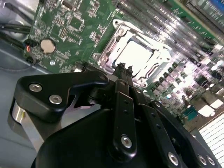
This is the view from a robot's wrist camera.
[INFO] measured depth of pixel <7, 76>: 0.174 m.
[INFO] depth of the cpu cover near <115, 33>: 0.188 m.
[INFO] camera range to pixel <103, 32>: 0.192 m.
[INFO] far object pixel <78, 131> vs pixel <206, 52>: Pixel <206, 52>.
[INFO] pixel <121, 104> or pixel <201, 10> in front: Pixel <121, 104>.
[INFO] pixel <182, 72> camera range: 0.221 m.
